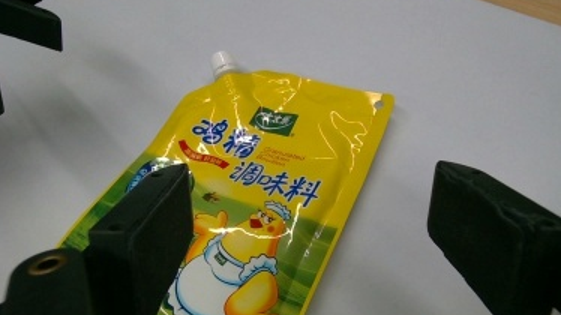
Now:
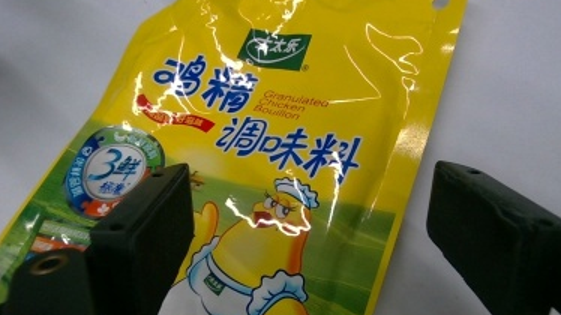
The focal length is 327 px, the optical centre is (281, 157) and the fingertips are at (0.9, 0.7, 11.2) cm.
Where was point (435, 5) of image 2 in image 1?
[375, 105]
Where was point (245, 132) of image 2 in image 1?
[249, 171]
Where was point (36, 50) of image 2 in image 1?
[107, 100]
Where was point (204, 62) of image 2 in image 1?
[227, 124]
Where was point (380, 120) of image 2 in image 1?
[334, 172]
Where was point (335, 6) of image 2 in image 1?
[315, 99]
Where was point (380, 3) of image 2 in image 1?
[342, 101]
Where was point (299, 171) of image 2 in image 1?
[281, 197]
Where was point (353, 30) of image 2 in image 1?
[324, 115]
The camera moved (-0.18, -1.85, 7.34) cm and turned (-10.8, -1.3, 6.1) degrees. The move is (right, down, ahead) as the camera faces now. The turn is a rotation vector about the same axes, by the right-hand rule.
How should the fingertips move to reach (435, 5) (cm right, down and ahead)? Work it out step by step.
Same point in image 1: (375, 105)
Lens distortion: small
With the camera's turn undone = (375, 105) rotated by (10.8, 1.3, -6.1) degrees = (378, 28)
Disparity in x = 378 − 435 = -57 px
Pixels from centre = 378 − 281 = 97 px
Depth = (focal length × move right − pixels from centre × move ahead) / disparity = (327 × (-0.18) − 97 × 7.34) / (-57) = (-58.86 − 711.98) / (-57) = -770.84 / (-57) = 13.5 cm
Right of the camera = (x − centre x) × depth / focal length = (435 − 281) × 13.5 / 327 = 6.4 cm
Down from the camera = (y − centre y) × depth / focal length = (5 − 157) × 13.5 / 327 = -6.3 cm
Offset = (right, down, depth) − fingertips = (6.4, -6.3, 13.5) − (0.9, 0.7, 11.2) = (5.5, -7.0, 2.3) cm
Between the fingers? no
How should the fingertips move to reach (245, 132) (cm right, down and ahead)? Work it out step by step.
Same point in image 1: (249, 171)
Lens distortion: small
With the camera's turn undone = (249, 171) rotated by (10.8, 1.3, -6.1) degrees = (255, 112)
Disparity in y = 112 − 132 = -20 px
Pixels from centre = 112 − 157 = -45 px
Depth = (focal length × move down − pixels from centre × move ahead) / disparity = (327 × (-1.85) − (-45) × 7.34) / (-20) = (-604.95 − (-330.3)) / (-20) = -274.65 / (-20) = 13.7 cm
Right of the camera = (x − centre x) × depth / focal length = (245 − 281) × 13.7 / 327 = -1.5 cm
Down from the camera = (y − centre y) × depth / focal length = (132 − 157) × 13.7 / 327 = -1.0 cm
Offset = (right, down, depth) − fingertips = (-1.5, -1.0, 13.7) − (0.9, 0.7, 11.2) = (-2.4, -1.7, 2.5) cm
Between the fingers? no
